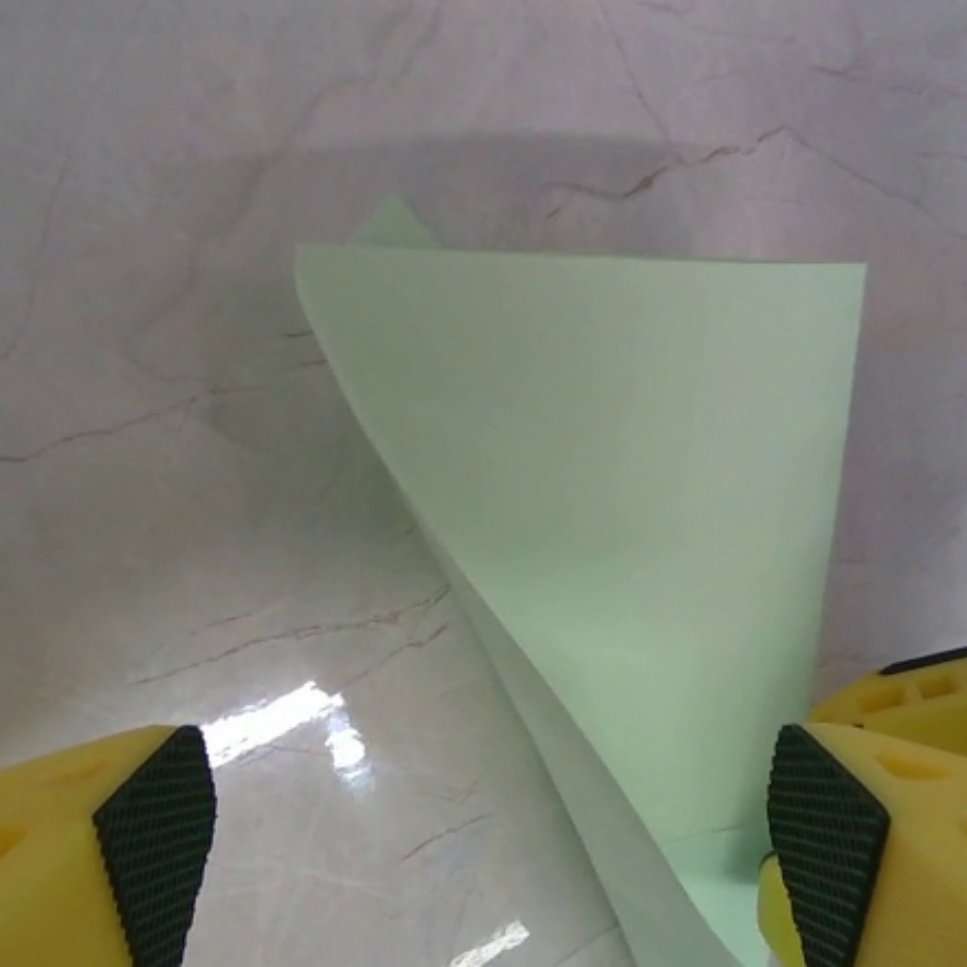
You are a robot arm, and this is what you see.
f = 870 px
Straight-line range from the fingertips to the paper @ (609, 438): 6.5 centimetres.
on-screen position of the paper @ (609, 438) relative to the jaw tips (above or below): Above.
